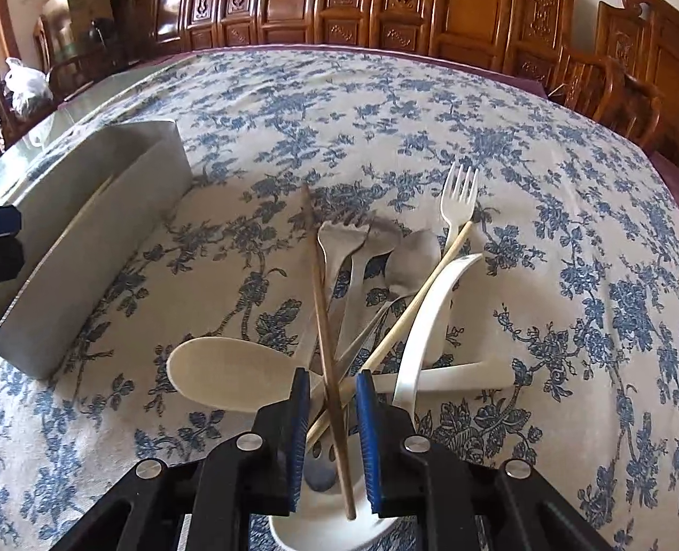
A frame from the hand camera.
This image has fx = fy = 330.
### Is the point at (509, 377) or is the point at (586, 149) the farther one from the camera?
point at (586, 149)

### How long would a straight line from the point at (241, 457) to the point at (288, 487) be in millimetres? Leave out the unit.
13

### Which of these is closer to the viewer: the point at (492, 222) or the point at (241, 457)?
point at (241, 457)

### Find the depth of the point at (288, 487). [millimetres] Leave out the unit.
63

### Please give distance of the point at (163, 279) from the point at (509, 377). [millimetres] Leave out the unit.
202

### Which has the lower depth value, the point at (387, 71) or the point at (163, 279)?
point at (163, 279)

